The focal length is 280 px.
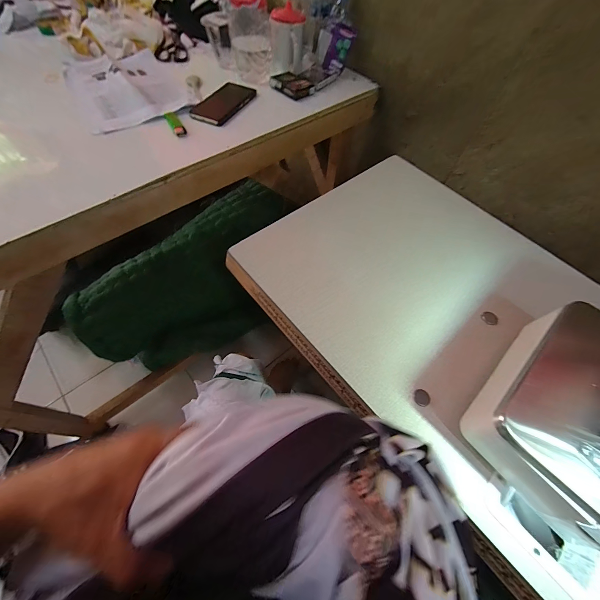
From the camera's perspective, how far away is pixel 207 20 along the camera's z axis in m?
0.633

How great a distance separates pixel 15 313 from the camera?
485 millimetres

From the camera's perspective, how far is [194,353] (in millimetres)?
1043

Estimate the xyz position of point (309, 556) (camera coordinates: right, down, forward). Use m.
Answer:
(0.006, 0.166, 0.179)

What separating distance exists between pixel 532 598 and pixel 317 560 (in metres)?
0.299

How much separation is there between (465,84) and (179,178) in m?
0.619

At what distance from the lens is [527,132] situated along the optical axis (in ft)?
1.801

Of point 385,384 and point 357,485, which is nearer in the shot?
point 357,485

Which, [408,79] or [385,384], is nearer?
[385,384]

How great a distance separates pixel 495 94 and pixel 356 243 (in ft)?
1.375

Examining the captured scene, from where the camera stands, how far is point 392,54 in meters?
0.644

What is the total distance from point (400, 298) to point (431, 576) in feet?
1.131

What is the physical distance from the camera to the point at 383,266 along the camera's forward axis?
1.618 ft

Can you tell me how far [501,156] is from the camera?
602 mm

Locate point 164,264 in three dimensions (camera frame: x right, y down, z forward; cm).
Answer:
(-46.6, -12.2, 95.0)

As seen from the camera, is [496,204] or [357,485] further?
[496,204]

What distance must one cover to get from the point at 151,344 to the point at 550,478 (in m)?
1.076

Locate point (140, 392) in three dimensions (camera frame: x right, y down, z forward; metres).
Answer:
(-0.585, 0.338, 1.012)

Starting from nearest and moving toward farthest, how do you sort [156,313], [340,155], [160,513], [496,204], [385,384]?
1. [160,513]
2. [385,384]
3. [496,204]
4. [340,155]
5. [156,313]

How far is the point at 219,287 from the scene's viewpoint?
1.010 m

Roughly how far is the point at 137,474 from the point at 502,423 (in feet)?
1.073

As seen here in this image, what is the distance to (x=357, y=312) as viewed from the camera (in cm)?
43.8

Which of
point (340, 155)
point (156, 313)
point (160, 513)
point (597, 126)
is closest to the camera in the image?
point (160, 513)
